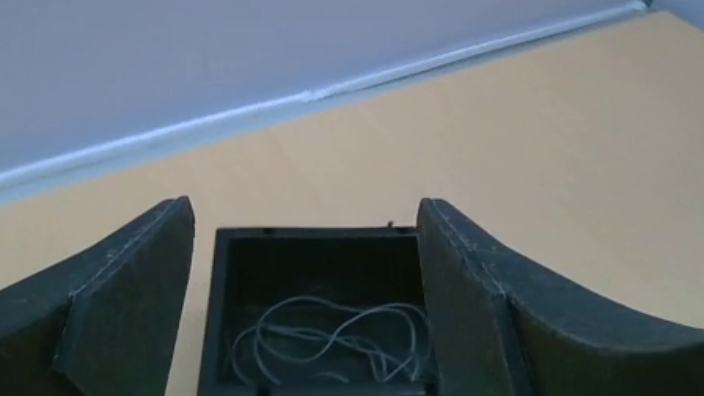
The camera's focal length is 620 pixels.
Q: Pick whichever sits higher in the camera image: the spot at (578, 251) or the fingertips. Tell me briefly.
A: The fingertips are higher in the camera image.
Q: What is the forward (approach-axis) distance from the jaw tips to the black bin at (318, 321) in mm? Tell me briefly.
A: The black bin: 93 millimeters.
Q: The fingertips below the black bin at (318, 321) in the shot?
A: No.
